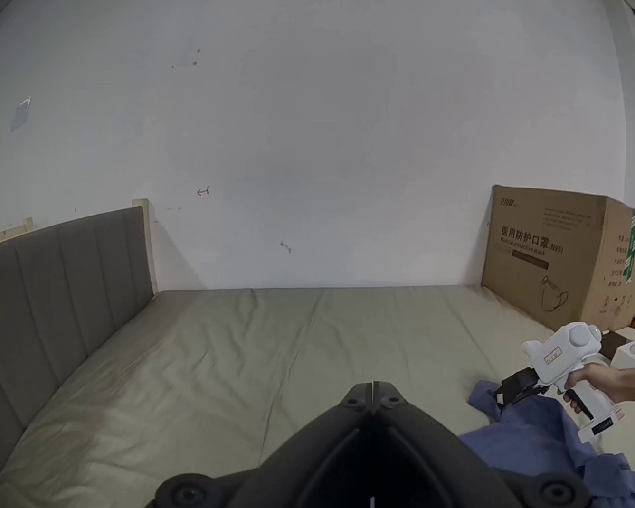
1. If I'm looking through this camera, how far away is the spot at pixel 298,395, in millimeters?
Approximately 487 mm
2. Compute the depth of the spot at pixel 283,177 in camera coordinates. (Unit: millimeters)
Approximately 1010 mm
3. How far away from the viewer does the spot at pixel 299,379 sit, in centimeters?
Approximately 53.7 cm
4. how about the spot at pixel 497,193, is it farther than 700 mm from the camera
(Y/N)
Y
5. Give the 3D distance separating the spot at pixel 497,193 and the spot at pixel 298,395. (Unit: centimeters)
Approximately 117.1 cm
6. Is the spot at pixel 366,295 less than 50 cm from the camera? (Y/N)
N
